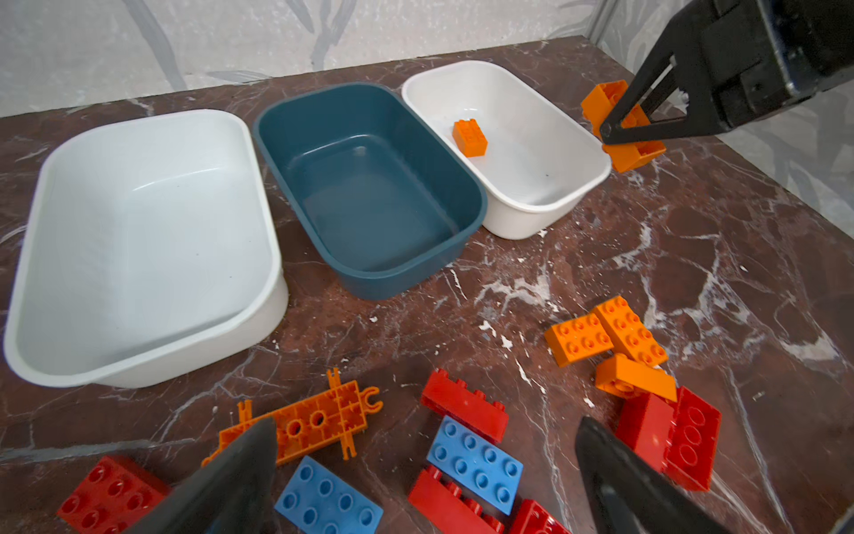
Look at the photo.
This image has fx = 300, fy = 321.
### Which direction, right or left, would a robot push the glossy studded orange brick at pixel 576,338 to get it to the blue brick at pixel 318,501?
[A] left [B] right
A

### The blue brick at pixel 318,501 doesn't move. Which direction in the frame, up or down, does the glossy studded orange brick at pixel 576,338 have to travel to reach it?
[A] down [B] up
A

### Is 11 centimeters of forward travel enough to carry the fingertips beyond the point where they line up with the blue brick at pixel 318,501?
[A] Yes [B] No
A

